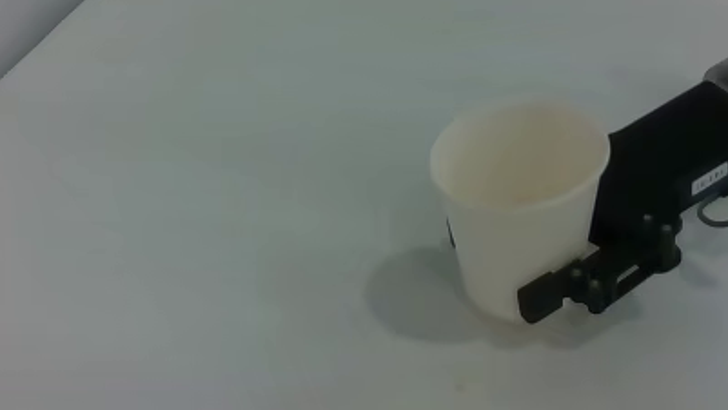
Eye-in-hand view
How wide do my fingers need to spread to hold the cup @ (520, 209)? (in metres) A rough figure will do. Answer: 0.07 metres
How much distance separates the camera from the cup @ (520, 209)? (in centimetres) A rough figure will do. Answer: 46 centimetres
